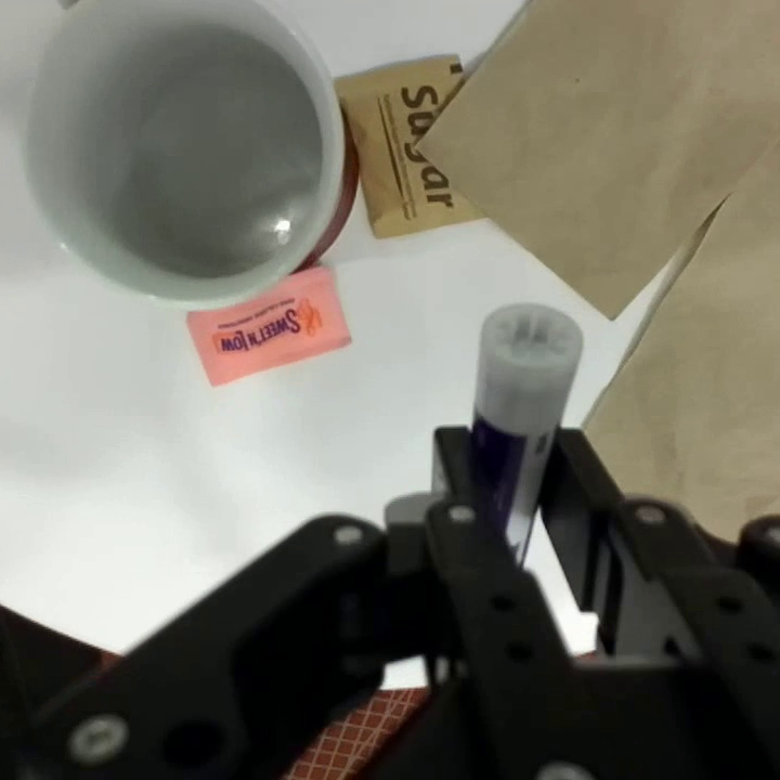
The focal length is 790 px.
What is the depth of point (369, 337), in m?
0.328
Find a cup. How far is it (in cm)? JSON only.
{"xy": [185, 144], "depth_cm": 30.1}
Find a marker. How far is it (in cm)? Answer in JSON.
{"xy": [532, 337], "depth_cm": 14.6}
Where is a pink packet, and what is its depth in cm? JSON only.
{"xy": [252, 337], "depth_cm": 32.1}
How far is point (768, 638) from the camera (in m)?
0.091
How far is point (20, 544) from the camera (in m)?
0.344
